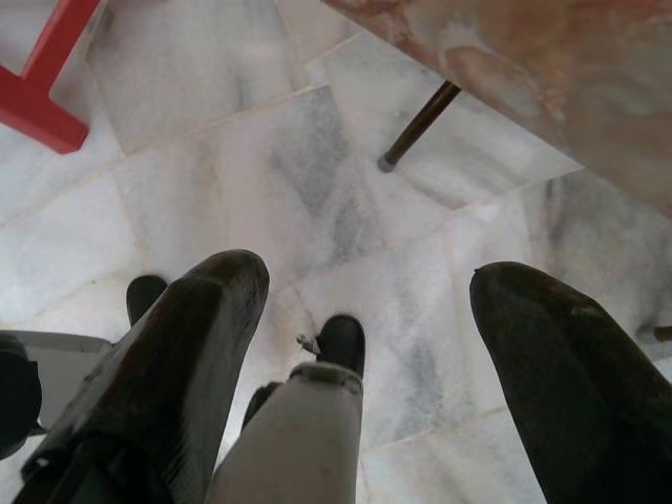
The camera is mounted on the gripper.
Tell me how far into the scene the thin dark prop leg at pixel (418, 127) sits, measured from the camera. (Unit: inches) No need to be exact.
The depth is 21 in.
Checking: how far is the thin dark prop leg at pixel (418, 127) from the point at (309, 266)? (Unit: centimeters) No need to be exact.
I'd say 26 cm.
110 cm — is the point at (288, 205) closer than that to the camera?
Yes.
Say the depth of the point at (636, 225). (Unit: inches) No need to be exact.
Around 25 in.
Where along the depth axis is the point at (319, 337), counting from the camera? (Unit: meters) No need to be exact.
It's 0.64 m away.
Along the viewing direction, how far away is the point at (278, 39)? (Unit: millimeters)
Roughly 643 mm.
